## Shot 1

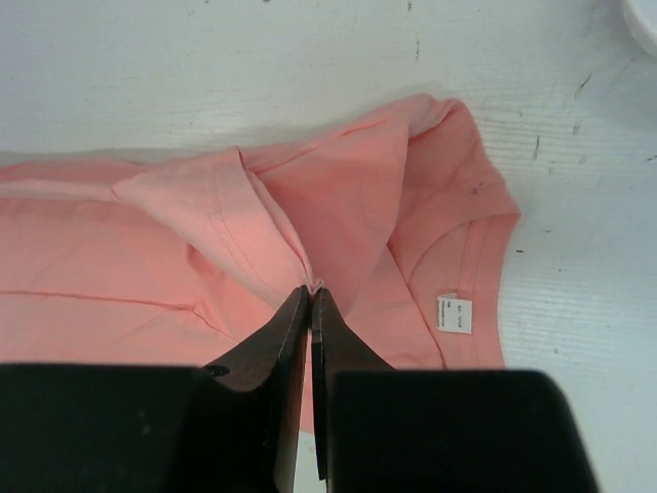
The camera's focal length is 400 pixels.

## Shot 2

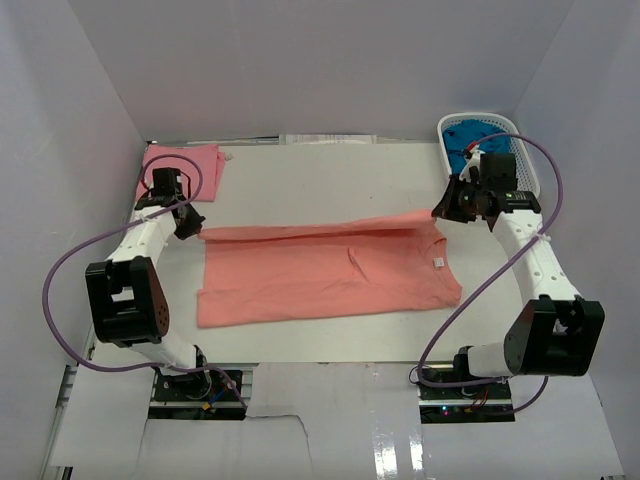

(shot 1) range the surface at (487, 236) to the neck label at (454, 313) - 0.058 m
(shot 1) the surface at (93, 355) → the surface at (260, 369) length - 0.459 m
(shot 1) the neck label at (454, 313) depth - 0.281 m
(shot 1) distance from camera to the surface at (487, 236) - 0.275 m
